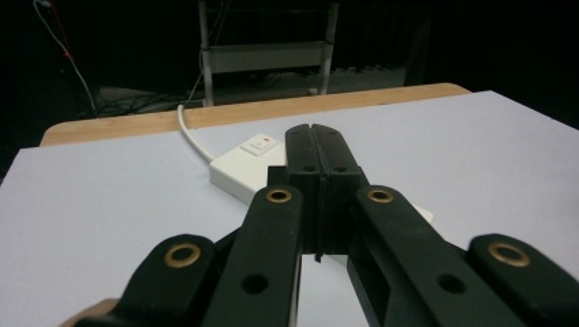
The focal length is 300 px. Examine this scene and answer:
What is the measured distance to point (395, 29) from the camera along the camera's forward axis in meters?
2.33

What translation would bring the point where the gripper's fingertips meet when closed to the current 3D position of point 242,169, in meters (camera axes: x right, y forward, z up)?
(-0.054, 0.204, -0.011)

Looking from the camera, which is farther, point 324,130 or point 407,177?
point 407,177

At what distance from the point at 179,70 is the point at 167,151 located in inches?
63.52

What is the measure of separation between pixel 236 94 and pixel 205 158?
1727 mm

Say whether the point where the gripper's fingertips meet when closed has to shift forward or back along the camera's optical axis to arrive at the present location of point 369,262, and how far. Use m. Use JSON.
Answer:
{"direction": "back", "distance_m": 0.030}

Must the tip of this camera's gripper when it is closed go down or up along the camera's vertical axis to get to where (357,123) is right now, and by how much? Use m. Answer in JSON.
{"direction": "up", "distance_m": 0.059}

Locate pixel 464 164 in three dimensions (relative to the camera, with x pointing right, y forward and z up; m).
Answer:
(0.236, 0.396, -0.001)

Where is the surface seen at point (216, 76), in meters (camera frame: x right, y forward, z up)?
(-0.500, 2.024, 0.595)

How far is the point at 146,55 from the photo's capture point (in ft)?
5.71

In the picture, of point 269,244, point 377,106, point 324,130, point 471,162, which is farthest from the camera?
point 377,106

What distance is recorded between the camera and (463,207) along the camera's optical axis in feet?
1.07

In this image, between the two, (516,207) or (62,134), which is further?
(62,134)

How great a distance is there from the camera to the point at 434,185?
1.159ft

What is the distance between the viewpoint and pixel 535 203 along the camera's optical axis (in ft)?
1.12

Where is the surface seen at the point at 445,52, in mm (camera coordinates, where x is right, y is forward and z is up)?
(572, 1079, 409)

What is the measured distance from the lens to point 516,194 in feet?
1.16

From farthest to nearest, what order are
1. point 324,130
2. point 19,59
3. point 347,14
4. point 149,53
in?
point 347,14, point 149,53, point 19,59, point 324,130

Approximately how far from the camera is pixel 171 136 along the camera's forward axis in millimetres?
395

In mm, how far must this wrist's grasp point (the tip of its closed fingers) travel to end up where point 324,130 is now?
23

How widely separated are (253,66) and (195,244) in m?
1.88

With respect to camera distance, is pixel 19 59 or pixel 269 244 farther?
pixel 19 59

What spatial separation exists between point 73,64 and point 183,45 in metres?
0.58

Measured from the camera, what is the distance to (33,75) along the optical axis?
3.758 feet

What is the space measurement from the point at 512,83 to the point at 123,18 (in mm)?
1852

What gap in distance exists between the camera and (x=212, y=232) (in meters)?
0.27

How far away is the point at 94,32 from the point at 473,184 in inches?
79.85
